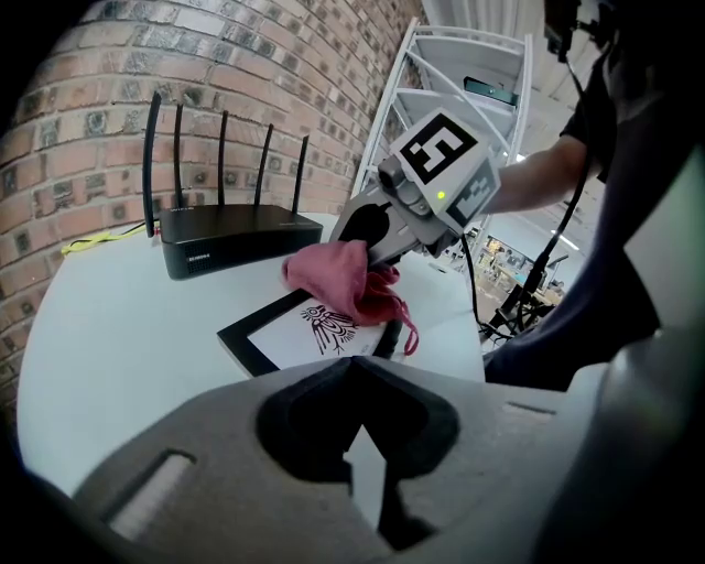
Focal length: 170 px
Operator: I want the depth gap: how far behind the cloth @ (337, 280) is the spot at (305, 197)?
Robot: 0.430 m.
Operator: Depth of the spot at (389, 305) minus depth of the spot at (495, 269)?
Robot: -3.290 m.
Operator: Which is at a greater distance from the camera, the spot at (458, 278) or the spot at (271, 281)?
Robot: The spot at (458, 278).
